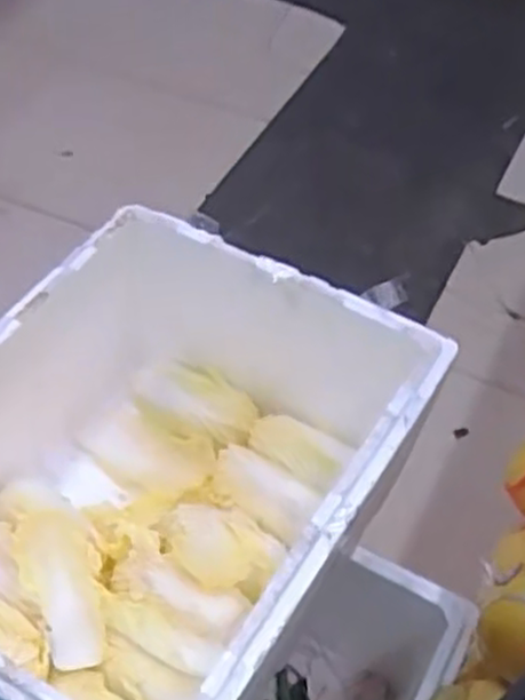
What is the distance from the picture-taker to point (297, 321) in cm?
106.4

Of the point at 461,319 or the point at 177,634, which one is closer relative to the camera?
the point at 177,634

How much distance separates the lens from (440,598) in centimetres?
109.5

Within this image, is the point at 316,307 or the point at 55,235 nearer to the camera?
the point at 316,307

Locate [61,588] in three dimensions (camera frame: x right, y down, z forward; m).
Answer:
(-0.223, 0.266, 0.891)

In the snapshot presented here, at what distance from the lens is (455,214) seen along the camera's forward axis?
85.07 inches

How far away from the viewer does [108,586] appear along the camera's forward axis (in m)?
0.92

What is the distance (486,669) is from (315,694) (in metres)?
0.26

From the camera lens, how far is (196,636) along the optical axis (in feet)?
2.93

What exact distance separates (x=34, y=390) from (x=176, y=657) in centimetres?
37.0

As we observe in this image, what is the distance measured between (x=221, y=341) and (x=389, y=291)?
0.756 feet

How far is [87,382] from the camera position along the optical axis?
3.623ft

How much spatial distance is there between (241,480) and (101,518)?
18.3 centimetres

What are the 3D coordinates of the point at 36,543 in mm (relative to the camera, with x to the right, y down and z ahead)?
(-253, 216, 896)

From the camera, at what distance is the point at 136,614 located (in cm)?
90.2

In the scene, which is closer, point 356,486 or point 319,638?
point 356,486

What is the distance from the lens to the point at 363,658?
1271 mm

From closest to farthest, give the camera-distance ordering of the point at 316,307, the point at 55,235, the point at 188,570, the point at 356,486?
the point at 356,486 < the point at 188,570 < the point at 316,307 < the point at 55,235

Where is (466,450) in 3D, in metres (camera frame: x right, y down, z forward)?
(0.379, 0.195, 1.651)

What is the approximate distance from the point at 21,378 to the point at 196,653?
14.97 inches

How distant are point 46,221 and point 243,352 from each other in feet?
3.13

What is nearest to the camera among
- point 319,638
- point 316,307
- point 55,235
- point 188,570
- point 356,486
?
point 356,486

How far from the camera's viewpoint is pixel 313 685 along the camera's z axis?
1251 millimetres
